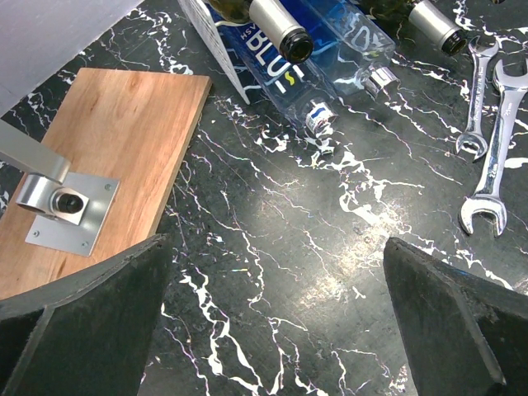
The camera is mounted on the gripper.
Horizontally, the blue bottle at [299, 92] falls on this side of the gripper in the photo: right
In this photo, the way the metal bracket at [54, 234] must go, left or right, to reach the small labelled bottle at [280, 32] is right.
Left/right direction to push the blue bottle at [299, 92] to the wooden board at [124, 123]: left.
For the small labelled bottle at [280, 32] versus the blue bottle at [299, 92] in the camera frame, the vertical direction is up.
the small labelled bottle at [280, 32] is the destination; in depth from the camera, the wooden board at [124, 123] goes closer
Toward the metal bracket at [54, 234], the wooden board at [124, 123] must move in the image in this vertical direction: down.
